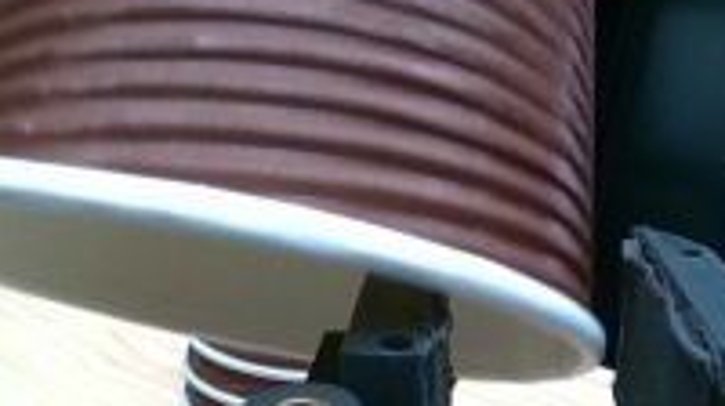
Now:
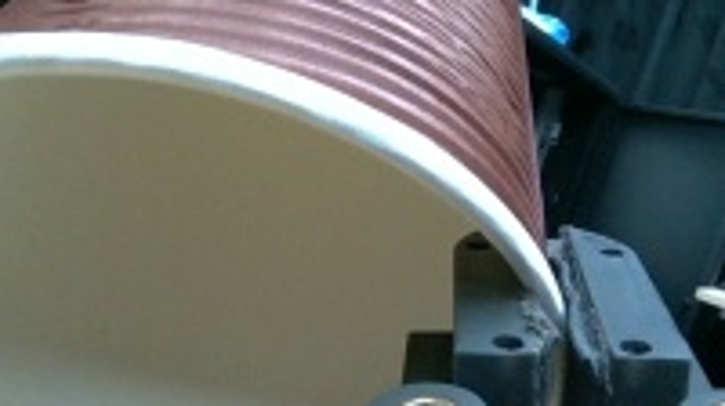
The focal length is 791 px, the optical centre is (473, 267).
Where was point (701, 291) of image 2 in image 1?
out of view
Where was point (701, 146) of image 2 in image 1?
out of view
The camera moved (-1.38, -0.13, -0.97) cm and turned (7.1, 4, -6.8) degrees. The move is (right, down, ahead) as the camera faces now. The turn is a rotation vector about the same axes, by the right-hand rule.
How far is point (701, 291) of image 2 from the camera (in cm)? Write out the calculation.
In image 1: out of view, so can't triangulate
Depth by eye ≈ 160.6 cm
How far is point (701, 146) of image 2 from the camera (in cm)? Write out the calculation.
In image 1: out of view, so can't triangulate
Depth by eye ≈ 176.9 cm
